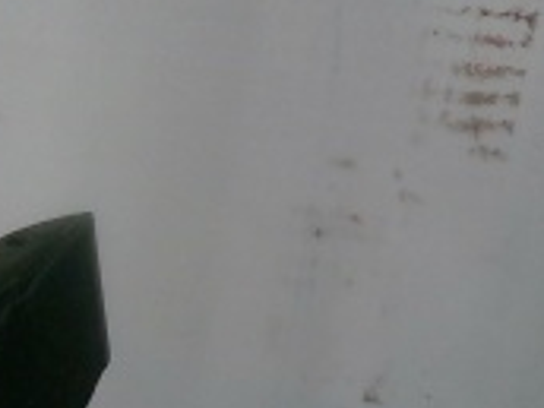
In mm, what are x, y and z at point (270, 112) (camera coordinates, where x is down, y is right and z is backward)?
(-39, 0, -293)

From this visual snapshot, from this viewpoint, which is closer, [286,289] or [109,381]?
[286,289]

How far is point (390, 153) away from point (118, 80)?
0.402ft

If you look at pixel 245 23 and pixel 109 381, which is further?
pixel 109 381

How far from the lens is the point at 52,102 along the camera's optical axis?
12.32 inches

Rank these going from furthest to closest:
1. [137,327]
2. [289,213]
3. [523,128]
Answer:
[137,327] → [289,213] → [523,128]

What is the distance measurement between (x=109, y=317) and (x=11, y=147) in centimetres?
8.9

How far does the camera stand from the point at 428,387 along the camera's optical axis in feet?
0.962

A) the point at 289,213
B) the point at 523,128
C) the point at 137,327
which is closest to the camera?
the point at 523,128

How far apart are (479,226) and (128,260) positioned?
0.509 feet

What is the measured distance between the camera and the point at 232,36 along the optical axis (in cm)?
29.3

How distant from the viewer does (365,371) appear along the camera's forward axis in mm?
298

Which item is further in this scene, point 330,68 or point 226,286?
point 226,286

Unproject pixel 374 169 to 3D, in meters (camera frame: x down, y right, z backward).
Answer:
(-0.015, 0.044, -0.287)

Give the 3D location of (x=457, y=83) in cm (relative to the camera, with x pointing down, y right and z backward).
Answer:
(-4.9, 7.6, -27.6)

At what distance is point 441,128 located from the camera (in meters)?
0.280

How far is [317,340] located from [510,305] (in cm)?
8.4

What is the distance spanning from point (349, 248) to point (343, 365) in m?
0.052

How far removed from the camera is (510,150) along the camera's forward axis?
0.275m

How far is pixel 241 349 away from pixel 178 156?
0.090 m

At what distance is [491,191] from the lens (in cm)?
27.8

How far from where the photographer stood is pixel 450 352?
0.949ft

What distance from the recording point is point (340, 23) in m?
0.283
